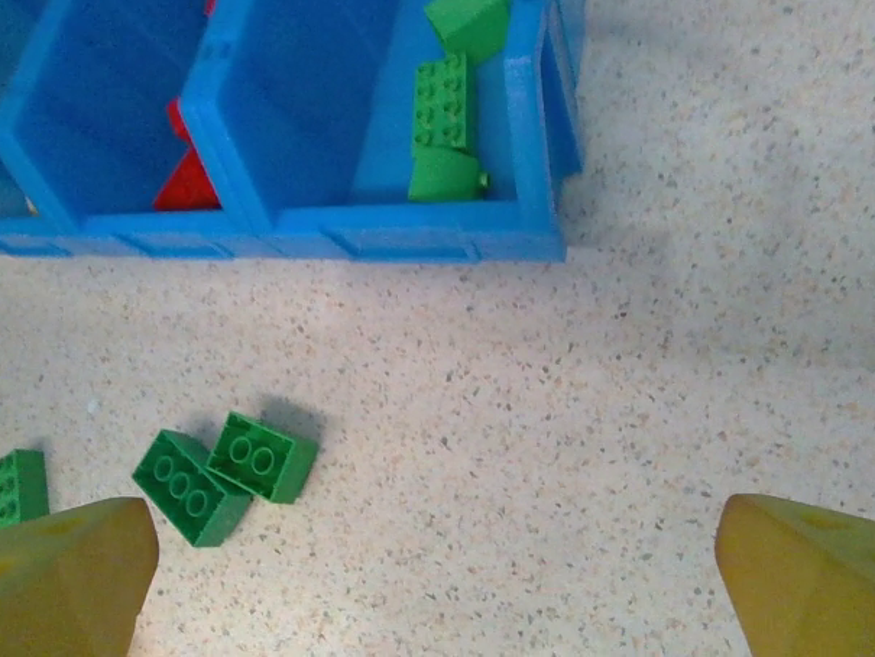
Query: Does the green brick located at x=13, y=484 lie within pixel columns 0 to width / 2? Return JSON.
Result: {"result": "yes"}
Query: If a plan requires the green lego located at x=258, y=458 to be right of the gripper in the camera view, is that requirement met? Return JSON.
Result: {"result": "no"}
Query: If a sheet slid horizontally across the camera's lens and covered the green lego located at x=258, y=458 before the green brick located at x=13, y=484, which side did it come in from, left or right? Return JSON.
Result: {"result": "right"}
